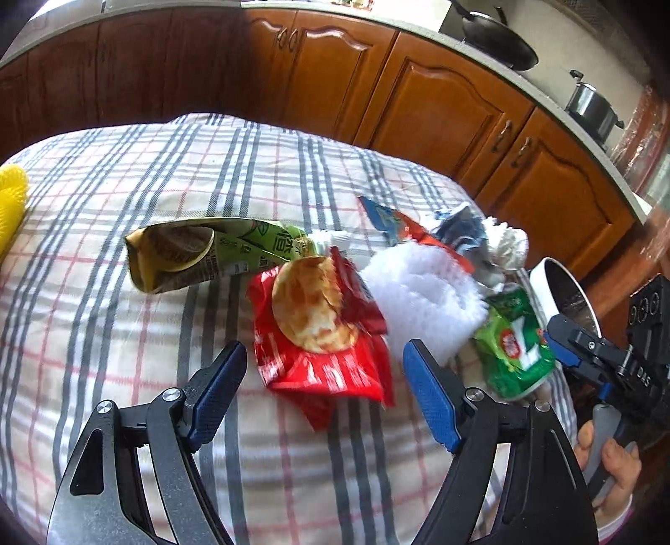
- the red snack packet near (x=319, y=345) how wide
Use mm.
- roughly 63mm
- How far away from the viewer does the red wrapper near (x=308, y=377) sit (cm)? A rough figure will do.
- roughly 11cm
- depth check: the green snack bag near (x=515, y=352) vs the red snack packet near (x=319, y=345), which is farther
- the green snack bag
